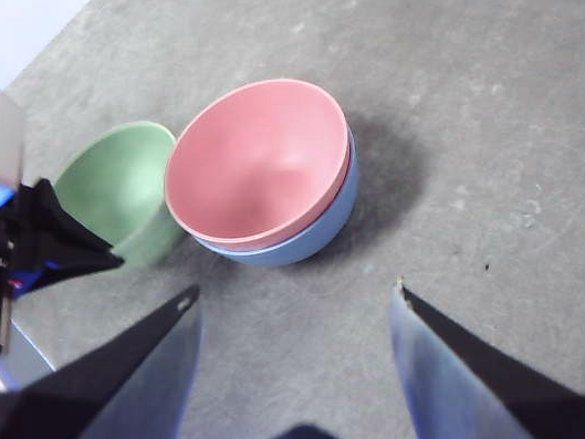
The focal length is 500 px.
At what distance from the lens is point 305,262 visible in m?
0.414

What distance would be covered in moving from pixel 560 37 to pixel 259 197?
0.972 feet

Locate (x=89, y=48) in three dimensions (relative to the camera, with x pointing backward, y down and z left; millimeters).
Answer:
(-736, -254, 301)

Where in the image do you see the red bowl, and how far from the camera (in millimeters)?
(257, 158), 451 millimeters

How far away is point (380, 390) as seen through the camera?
34.3 cm

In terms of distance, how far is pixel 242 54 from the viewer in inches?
23.13

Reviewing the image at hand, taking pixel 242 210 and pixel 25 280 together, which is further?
pixel 242 210

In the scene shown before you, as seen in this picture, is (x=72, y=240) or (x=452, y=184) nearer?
(x=72, y=240)

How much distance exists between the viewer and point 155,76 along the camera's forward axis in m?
0.632

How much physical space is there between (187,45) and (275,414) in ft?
1.557

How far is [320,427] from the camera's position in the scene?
1.138 feet

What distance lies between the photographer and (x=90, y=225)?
0.476 m

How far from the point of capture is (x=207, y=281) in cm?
44.3

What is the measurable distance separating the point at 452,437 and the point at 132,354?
6.2cm

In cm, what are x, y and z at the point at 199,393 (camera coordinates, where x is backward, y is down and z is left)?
(-39.4, 13.4, 7.2)

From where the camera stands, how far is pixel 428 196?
15.71 inches

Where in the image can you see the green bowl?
[117,186]

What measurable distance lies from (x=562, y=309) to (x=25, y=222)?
35.7cm

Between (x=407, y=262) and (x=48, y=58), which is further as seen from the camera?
(x=48, y=58)
